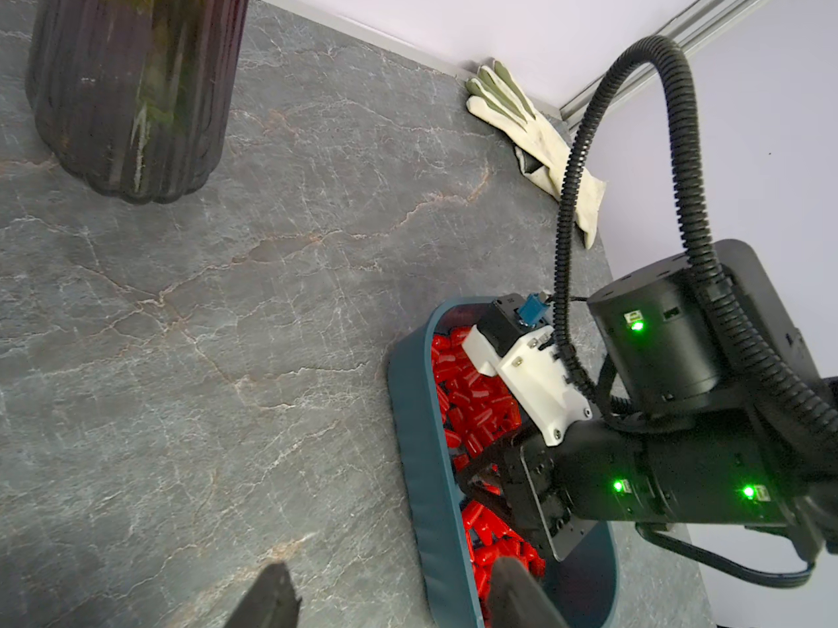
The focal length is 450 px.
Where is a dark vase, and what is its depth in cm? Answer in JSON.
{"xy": [143, 9], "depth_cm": 18.7}
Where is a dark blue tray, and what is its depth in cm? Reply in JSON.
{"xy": [579, 582], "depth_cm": 36.9}
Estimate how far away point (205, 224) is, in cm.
30.1
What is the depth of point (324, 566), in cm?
28.8
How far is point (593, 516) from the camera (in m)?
0.25
